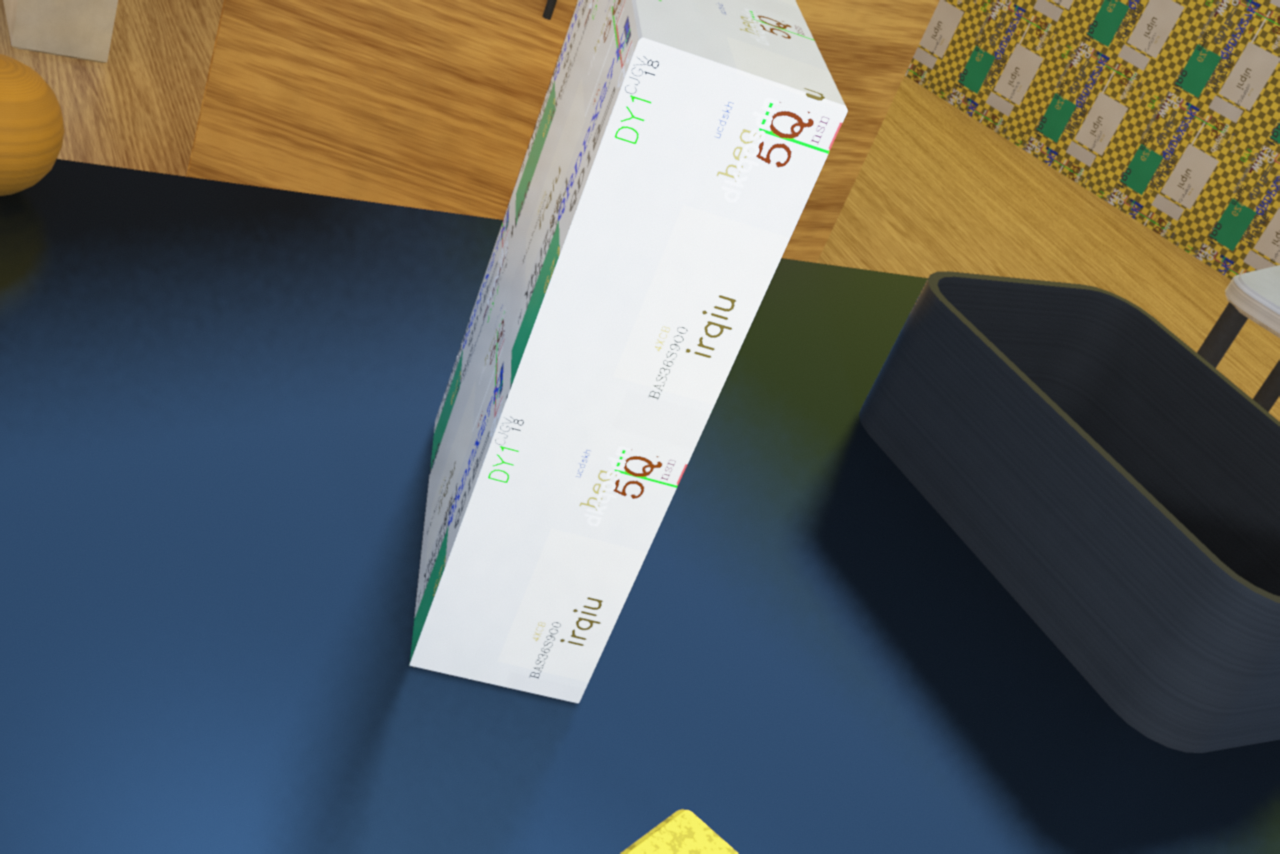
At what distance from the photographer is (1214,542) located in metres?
0.739

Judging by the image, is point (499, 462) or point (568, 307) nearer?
point (568, 307)

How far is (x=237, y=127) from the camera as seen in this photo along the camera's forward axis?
185.1 cm

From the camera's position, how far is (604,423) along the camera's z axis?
436 mm

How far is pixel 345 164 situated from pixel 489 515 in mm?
1504

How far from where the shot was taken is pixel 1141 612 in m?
0.595

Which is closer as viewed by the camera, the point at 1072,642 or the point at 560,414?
the point at 560,414

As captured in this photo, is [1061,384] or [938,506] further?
[1061,384]

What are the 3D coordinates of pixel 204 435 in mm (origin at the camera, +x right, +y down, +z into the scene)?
(-160, 3, 545)

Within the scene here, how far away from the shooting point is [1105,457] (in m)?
0.612

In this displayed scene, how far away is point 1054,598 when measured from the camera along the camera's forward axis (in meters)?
0.632

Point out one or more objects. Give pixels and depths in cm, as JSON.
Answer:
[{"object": "bin", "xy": [1084, 509], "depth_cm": 62.0}]

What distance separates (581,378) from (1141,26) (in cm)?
327.7

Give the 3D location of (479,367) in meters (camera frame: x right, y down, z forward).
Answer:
(-0.055, -0.020, 0.511)

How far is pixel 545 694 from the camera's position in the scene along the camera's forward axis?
1.617 ft

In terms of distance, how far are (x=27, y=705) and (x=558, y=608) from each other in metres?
0.158

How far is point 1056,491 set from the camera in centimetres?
63.2

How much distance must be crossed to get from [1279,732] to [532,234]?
0.391 metres
